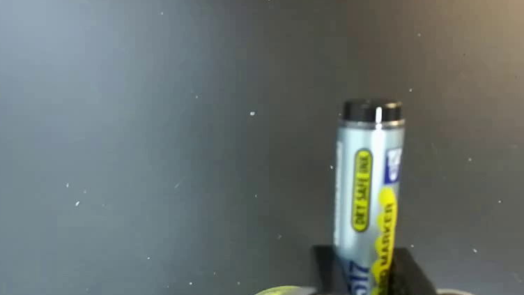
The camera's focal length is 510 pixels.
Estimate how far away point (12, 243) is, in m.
0.307
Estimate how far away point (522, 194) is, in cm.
31.6
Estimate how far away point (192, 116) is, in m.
0.316
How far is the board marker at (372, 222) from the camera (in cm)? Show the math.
True size ≈ 2.0 cm
Endpoints: (333, 219), (396, 224)
Apparent size = √((396 − 333)² + (224 − 219)²) = 63 px
Distance from the camera = focal length × true size / apparent size = 510 × 2.0 / 63 = 16.2 cm
